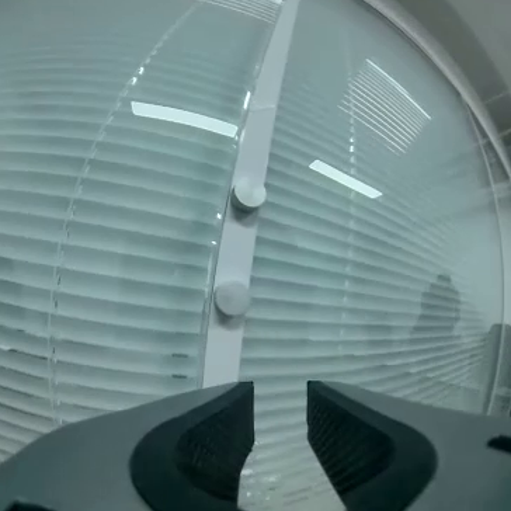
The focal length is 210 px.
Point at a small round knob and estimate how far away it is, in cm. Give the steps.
Pixel: (229, 296)
Endpoints: (214, 299), (249, 299)
Size in the image = 249 - 214 = 35 px
Actual size: about 3.2 cm
Distance from the camera = focal length * actual size / size in the image = 210 * 3.2 / 35 = 19.2 cm
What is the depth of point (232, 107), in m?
0.23
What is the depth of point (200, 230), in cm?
21.2
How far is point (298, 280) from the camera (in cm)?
25.3
